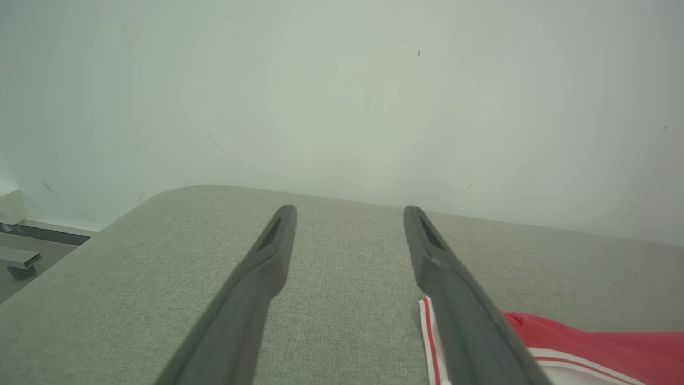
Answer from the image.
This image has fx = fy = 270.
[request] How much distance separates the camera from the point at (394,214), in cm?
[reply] 43.6 centimetres
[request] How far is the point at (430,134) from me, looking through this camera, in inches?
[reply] 23.1 inches
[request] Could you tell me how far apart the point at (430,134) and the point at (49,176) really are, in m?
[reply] 0.975 metres
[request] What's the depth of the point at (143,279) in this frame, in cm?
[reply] 25.5 centimetres
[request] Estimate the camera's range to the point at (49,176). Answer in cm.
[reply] 67.3 centimetres
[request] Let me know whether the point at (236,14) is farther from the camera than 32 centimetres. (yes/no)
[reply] Yes
